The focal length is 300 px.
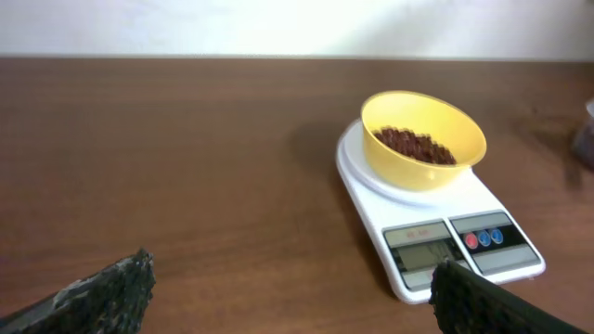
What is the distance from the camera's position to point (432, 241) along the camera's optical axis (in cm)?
27.5

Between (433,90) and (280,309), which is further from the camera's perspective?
(433,90)

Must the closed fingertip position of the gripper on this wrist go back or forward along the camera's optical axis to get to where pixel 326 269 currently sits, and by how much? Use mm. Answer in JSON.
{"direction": "forward", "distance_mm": 172}

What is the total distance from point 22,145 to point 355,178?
0.378 m

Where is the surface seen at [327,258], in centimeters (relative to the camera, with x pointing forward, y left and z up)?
(27.5, -2.7, -8.3)

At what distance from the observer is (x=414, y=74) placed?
1.916ft

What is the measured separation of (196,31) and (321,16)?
0.731ft

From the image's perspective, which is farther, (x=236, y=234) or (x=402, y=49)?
(x=402, y=49)

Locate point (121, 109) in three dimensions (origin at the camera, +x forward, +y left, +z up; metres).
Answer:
(0.408, 0.240, 0.080)

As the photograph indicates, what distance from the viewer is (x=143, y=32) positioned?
496mm

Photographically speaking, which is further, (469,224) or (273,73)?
(273,73)

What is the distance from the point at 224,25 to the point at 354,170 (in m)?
0.367

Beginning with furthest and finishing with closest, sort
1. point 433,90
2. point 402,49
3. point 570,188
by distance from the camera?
1. point 402,49
2. point 433,90
3. point 570,188

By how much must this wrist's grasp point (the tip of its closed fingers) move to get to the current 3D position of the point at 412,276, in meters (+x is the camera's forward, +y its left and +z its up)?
(0.156, -0.098, -0.058)

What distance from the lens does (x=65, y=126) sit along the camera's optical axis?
37.0 cm

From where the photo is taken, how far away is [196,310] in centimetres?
23.1

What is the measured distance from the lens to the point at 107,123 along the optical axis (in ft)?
1.255

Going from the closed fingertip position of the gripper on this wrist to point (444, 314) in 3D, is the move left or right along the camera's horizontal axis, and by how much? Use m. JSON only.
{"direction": "right", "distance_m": 0.047}

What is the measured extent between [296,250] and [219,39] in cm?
42.0

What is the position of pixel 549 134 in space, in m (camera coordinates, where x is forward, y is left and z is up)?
(0.475, -0.403, 0.054)

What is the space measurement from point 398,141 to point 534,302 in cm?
19.2

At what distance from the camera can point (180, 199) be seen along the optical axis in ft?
1.007

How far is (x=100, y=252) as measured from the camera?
0.256 meters

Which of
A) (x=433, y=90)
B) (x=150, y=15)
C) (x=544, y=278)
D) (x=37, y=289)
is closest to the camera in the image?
(x=37, y=289)

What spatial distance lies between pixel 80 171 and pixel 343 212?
285 millimetres

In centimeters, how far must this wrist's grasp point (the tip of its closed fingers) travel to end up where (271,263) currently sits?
17.9

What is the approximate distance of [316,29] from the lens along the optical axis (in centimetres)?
55.7
